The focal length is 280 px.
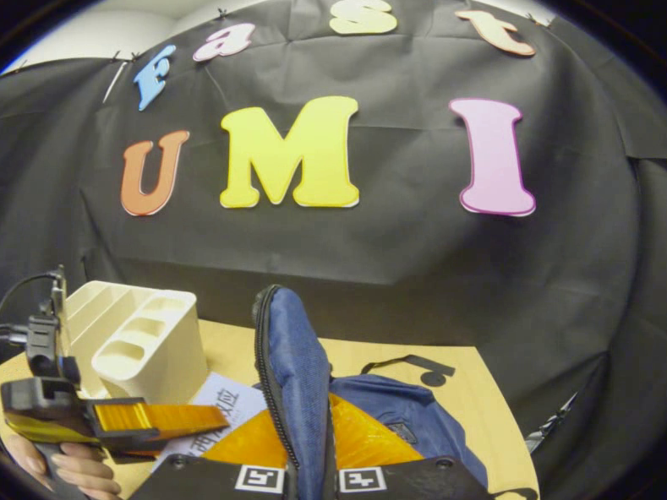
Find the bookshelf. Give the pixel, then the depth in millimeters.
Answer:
(138, 345), 306 millimeters

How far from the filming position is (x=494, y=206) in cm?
48.5

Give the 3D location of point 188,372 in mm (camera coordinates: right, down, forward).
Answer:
(-244, 226, 376)

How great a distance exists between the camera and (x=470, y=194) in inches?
19.57

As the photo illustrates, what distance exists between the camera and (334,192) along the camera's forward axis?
0.572 meters

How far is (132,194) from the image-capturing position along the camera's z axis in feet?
2.299

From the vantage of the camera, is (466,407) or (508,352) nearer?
(466,407)

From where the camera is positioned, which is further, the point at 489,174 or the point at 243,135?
the point at 243,135

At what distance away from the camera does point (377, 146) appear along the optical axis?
21.16 inches

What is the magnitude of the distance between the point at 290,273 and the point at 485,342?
49.0cm

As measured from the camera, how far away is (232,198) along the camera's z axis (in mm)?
622

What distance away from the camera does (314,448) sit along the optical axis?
77 millimetres

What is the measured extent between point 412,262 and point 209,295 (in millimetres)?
514

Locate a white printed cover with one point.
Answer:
(217, 399)

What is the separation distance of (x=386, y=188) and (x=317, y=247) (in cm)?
20.3

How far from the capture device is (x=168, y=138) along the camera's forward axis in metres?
0.656

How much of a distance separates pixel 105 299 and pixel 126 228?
0.365 meters

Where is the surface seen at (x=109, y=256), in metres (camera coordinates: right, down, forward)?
(-0.774, -0.015, 0.740)

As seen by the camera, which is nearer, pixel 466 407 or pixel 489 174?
pixel 466 407
